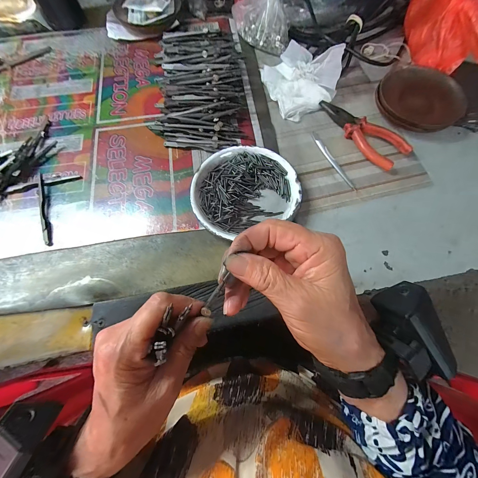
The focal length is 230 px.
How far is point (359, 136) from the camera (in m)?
0.316
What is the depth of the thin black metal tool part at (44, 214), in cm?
28.7
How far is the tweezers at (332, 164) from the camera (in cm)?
31.5
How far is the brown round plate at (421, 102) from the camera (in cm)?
32.8
